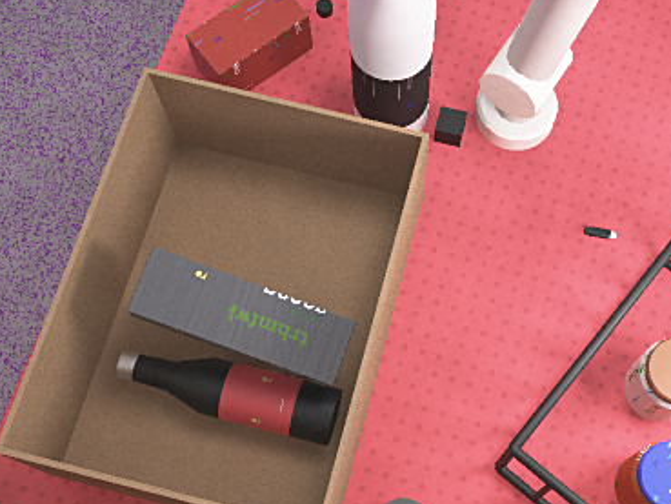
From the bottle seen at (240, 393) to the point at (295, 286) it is 15.2 centimetres.
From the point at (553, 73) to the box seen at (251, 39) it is 34.7 centimetres.
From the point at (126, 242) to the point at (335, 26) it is 37.7 centimetres.
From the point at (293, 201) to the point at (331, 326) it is 22.7 centimetres.
